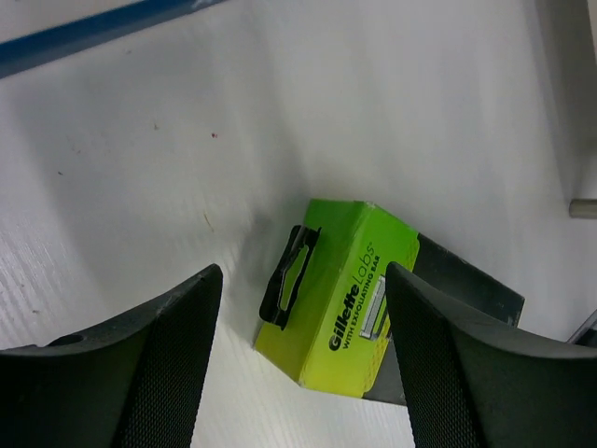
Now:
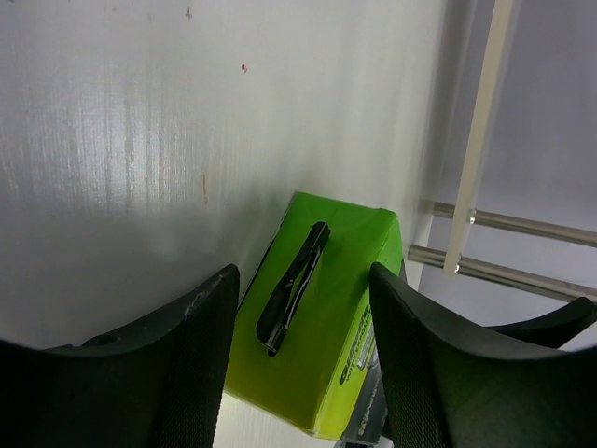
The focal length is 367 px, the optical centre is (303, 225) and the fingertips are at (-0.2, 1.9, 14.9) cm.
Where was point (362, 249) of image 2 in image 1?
[339, 240]
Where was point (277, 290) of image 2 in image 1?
[271, 282]
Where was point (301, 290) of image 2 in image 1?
[297, 279]
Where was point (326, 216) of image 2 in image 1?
[323, 216]
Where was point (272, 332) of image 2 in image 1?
[274, 313]
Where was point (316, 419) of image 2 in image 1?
[301, 375]
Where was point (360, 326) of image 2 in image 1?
[350, 303]
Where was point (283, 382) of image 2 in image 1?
[287, 348]
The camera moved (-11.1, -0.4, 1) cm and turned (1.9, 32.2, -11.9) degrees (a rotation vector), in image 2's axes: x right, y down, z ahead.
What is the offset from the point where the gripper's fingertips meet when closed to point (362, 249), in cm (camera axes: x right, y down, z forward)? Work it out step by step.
Match in image 1: (339, 240)
Lens distortion: small
With the camera's turn undone = (339, 240) rotated by (-1.9, -32.2, 11.9) degrees = (115, 239)
Disparity in x = 115 − 362 = -247 px
Pixels from centre = 115 − 303 = -188 px
Depth = (focal length × move right − pixels from centre × move ahead) ÷ disparity = (367 × (-11.1) − (-188) × 1) ÷ (-247) = (-4073.7 − (-188)) ÷ (-247) = -3885.7 ÷ (-247) = 15.7 cm
Right of the camera = (x − centre x) × depth ÷ focal length = (362 − 303) × 15.7 ÷ 367 = 2.5 cm
Down from the camera = (y − centre y) × depth ÷ focal length = (249 − 225) × 15.7 ÷ 367 = 1.0 cm
From the fingertips = (right, down, depth) − fingertips = (2.5, 1.0, 15.7) − (-0.2, 1.9, 14.9) = (2.7, -0.9, 0.8) cm
Is that point where the fingertips would close? maybe
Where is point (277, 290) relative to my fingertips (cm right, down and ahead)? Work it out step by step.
Match in image 1: (271, 282)
Lens distortion: small
With the camera's turn undone = (271, 282) rotated by (-1.9, -32.2, 11.9) degrees = (8, 276)
Disparity in x = 8 − 277 = -269 px
Pixels from centre = 8 − 303 = -295 px
Depth = (focal length × move right − pixels from centre × move ahead) ÷ disparity = (367 × (-11.1) − (-295) × 1) ÷ (-269) = (-4073.7 − (-295)) ÷ (-269) = -3778.7 ÷ (-269) = 14.0 cm
Right of the camera = (x − centre x) × depth ÷ focal length = (277 − 303) × 14.0 ÷ 367 = -1.0 cm
Down from the camera = (y − centre y) × depth ÷ focal length = (290 − 225) × 14.0 ÷ 367 = 2.5 cm
From the fingertips = (right, down, depth) − fingertips = (-1.0, 2.5, 14.0) − (-0.2, 1.9, 14.9) = (-0.8, 0.6, -0.9) cm
Is that point where the fingertips would close? yes
